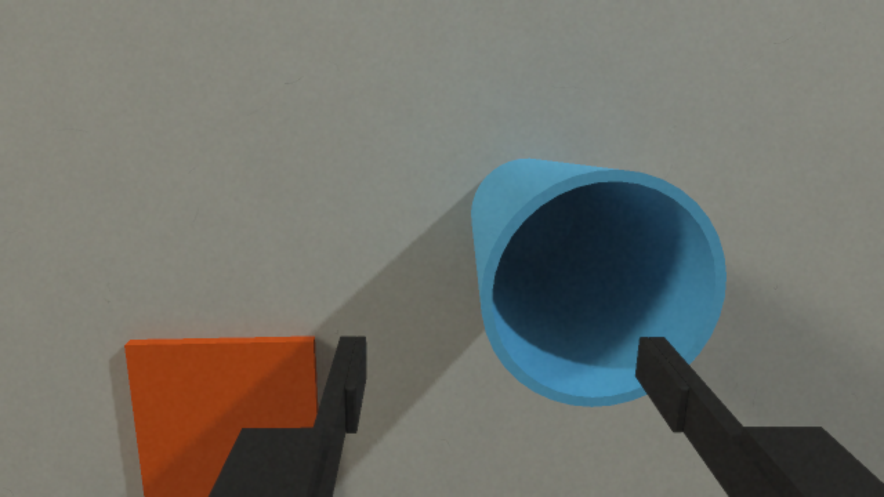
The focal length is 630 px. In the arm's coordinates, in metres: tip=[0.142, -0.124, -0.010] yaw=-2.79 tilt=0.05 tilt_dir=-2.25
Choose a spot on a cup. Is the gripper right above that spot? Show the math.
Cup: at (591, 275)
Spot straight below the gripper: (492, 330)
Error right in the picture: about 0.048 m
Error up in the picture: about -0.006 m (measured in the arm's xy plane; from this camera angle, the point appears above the landing spot)
Picture right, in the arm's axes = (cos(yaw), sin(yaw)) = (cos(-2.79), sin(-2.79)) = (-0.939, -0.344)
Picture up, in the arm's axes = (-sin(yaw), cos(yaw)) = (0.344, -0.939)
Move = error right * picture right + error up * picture up = 0.048 * (-0.939, -0.344) + (-0.006) * (0.344, -0.939) = (-0.047, -0.011) m
Target = tip + move = (0.142, -0.124) + (-0.047, -0.011) = (0.095, -0.135) m
Length of the move = sqrt((-0.047)^2 + (-0.011)^2) = 0.048 m
Lined up (within 0.02 m)? 0.048 >= 0.02, so no
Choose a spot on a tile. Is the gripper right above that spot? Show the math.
Tile: at (213, 402)
Spot straight below the gripper: (492, 330)
Error right in the picture: about -0.106 m
Error up in the picture: about -0.074 m
Picture right, in the arm's axes = (cos(yaw), sin(yaw)) = (cos(-2.79), sin(-2.79)) = (-0.939, -0.344)
Picture up, in the arm's axes = (-sin(yaw), cos(yaw)) = (0.344, -0.939)
Move = error right * picture right + error up * picture up = -0.106 * (-0.939, -0.344) + (-0.074) * (0.344, -0.939) = (0.074, 0.106) m
Target = tip + move = (0.142, -0.124) + (0.074, 0.106) = (0.216, -0.018) m
Length of the move = sqrt(0.074^2 + 0.106^2) = 0.129 m
Lined up (within 0.02 m)? 0.129 >= 0.02, so no
